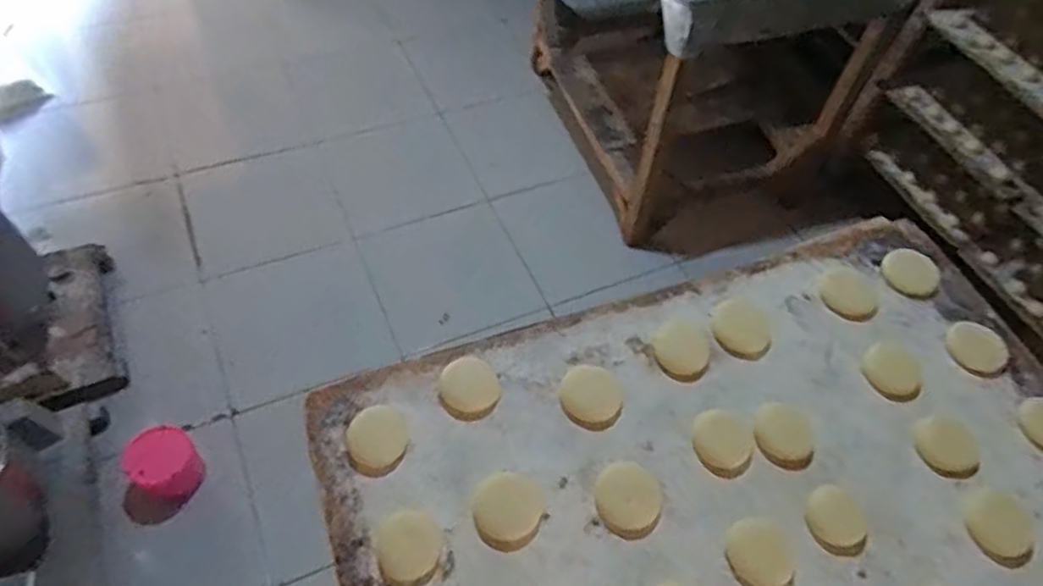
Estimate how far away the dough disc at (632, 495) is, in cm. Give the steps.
Edges: (628, 461), (628, 539)
Real size ≈ 5.7 cm
Size in the image = 539 - 461 = 78 px
Focal length ≈ 660 px
Depth = focal length * real size / size in the image = 660 * 5.7 / 78 = 48.2 cm
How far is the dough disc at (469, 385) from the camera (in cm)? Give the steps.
Edges: (438, 385), (500, 386)
Real size ≈ 5.0 cm
Size in the image = sqrt((500 - 438)^2 + (386 - 385)^2) = 62 px
Depth = focal length * real size / size in the image = 660 * 5.0 / 62 = 53.2 cm
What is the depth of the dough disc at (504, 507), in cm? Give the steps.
Edges: (508, 471), (508, 552)
Real size ≈ 5.8 cm
Size in the image = 552 - 471 = 81 px
Depth = focal length * real size / size in the image = 660 * 5.8 / 81 = 47.3 cm
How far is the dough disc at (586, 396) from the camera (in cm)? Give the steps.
Edges: (557, 396), (623, 396)
Real size ≈ 5.3 cm
Size in the image = 623 - 557 = 66 px
Depth = focal length * real size / size in the image = 660 * 5.3 / 66 = 53.0 cm
